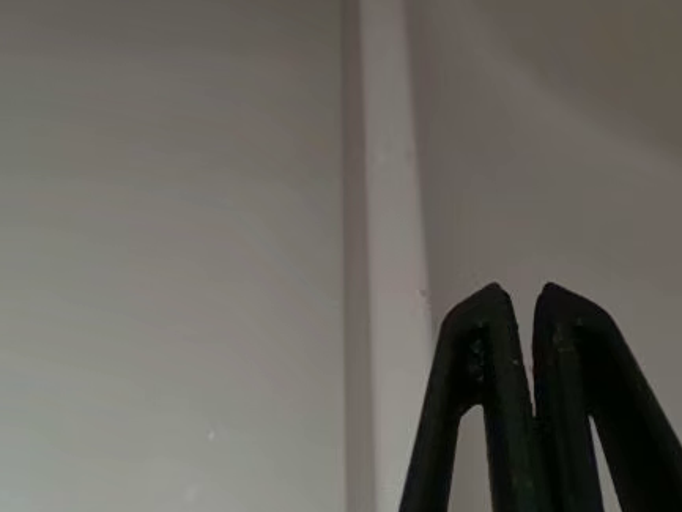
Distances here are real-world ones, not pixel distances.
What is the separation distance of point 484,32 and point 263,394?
20.5 cm

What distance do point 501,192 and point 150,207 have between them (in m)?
0.14

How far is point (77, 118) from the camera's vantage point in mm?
422

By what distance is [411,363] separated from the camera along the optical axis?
0.25m

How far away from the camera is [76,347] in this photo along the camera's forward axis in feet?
1.10

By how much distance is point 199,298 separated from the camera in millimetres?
353

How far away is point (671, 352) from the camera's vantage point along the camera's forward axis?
0.41 meters

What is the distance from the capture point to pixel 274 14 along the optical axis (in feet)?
1.57

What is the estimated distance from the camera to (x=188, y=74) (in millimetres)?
445

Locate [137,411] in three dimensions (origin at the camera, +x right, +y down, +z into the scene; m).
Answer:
(-0.062, 0.049, 0.319)

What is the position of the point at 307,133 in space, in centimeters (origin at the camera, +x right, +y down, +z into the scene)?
(-1.3, -4.8, 41.8)

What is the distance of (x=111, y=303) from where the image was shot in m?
0.35

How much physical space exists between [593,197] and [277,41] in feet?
0.51

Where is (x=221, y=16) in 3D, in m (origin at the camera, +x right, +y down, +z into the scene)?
(-0.052, -0.105, 0.478)

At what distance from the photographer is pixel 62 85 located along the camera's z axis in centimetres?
43.9
